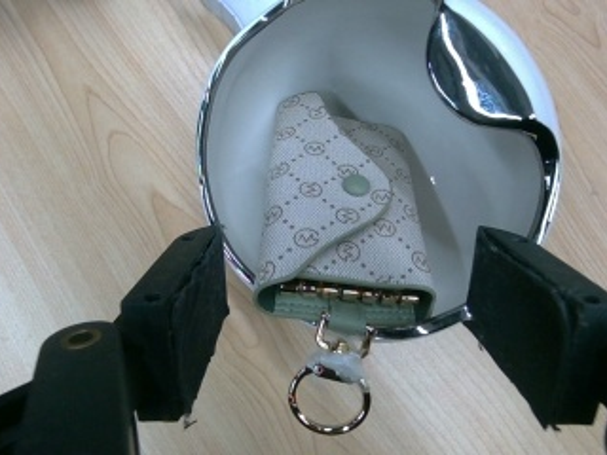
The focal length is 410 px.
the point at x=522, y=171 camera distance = 137 millimeters
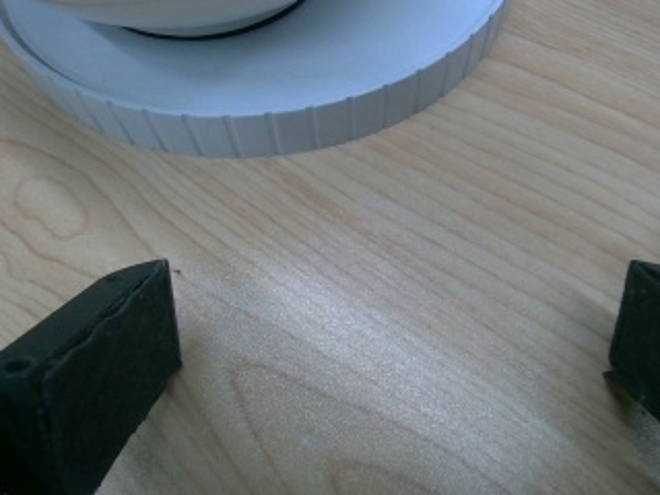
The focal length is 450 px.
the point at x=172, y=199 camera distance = 116 millimeters
